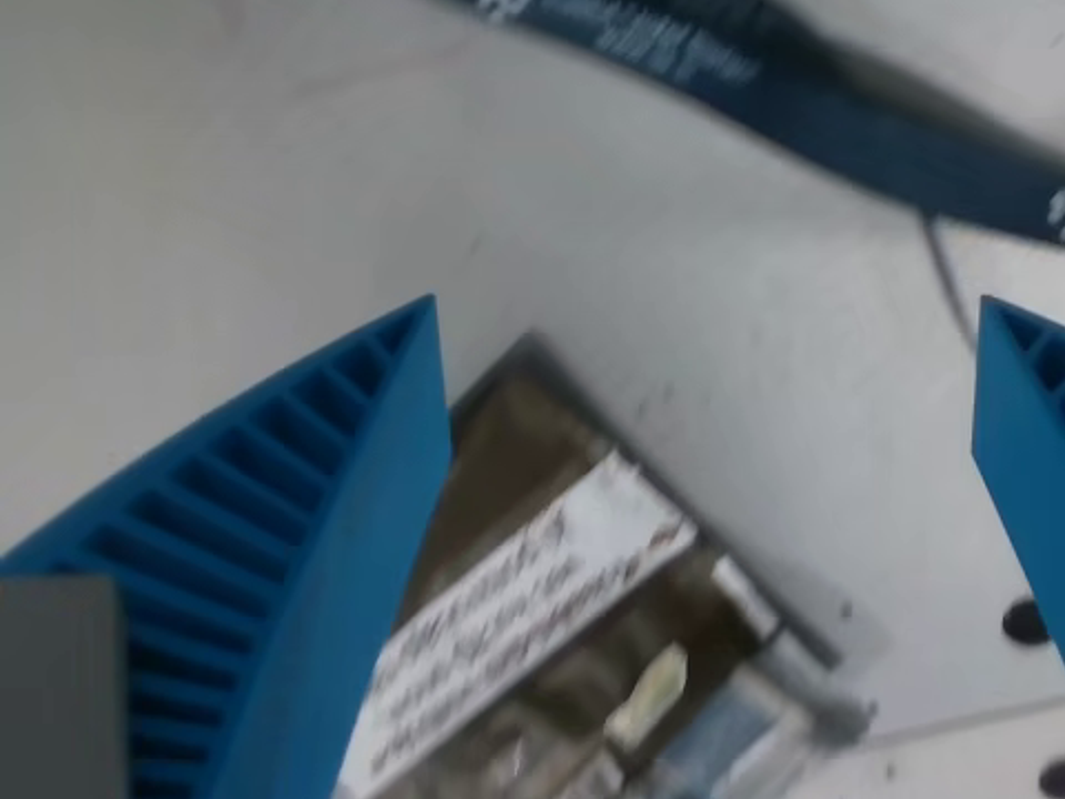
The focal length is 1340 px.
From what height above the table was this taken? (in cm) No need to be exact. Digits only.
33
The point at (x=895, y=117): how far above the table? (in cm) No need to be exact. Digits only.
2
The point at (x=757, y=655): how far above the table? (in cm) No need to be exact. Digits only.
2
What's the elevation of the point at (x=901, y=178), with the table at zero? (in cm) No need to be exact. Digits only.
2
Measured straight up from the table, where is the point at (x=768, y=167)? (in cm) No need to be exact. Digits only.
0
